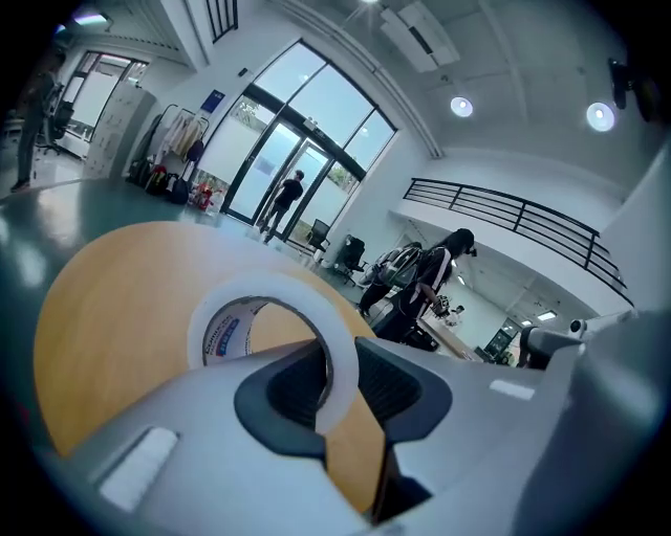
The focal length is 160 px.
A string stretched from the spot at (389, 226) to the spot at (403, 199) would measure 0.9 meters.
The z-distance from the camera to the spot at (389, 226) is 4.5 meters.
As the crow flies, the spot at (427, 207) to the spot at (246, 128) is 4.3 meters.
Measured from the camera, the spot at (311, 118) is 2.7 meters away.
The depth of the spot at (427, 207) exceeds that of the spot at (246, 128) by 1.2 meters.
Out of the spot at (259, 206) and the spot at (403, 199), closest to the camera is the spot at (259, 206).
Taking depth into account, the spot at (311, 118) and the spot at (268, 200) are 2.0 meters apart.
From where the picture was taken, the spot at (268, 200) is about 3.2 meters away.
